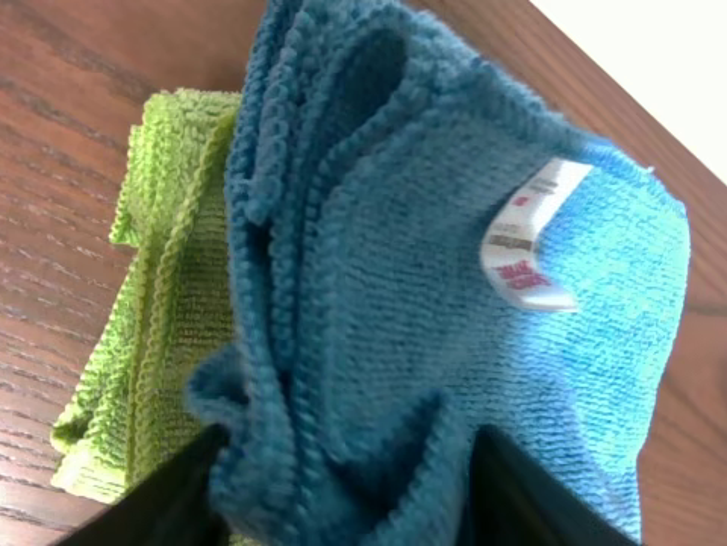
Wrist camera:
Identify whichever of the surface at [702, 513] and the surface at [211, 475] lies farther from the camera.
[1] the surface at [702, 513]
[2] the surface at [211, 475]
1
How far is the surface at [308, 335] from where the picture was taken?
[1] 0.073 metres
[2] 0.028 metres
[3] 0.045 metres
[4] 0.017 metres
1
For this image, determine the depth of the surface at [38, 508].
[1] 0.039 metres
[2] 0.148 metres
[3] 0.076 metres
2
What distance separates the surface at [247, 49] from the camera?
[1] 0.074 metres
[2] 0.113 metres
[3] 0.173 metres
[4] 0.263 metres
3
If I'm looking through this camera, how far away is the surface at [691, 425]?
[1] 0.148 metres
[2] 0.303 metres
2
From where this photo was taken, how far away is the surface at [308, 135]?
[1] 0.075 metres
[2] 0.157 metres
1
